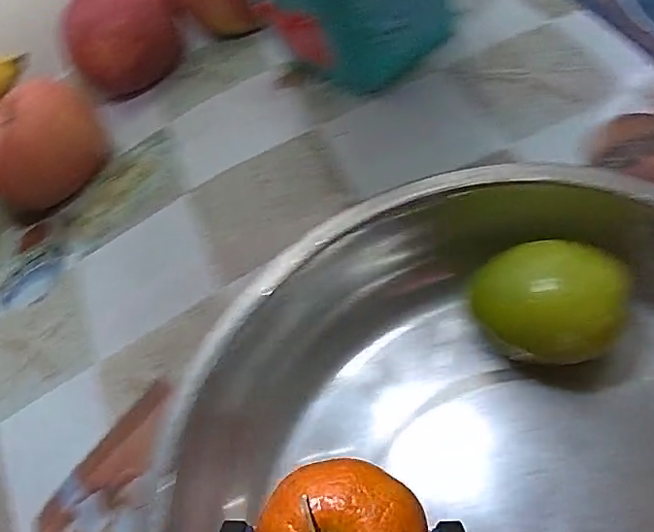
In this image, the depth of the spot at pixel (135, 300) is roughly 25.8 cm.
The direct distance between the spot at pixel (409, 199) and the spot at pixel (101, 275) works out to 15.6 cm.
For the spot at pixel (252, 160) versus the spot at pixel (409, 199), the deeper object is the spot at pixel (252, 160).
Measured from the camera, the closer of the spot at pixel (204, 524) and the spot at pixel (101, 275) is the spot at pixel (204, 524).
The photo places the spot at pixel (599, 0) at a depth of 27.4 cm.
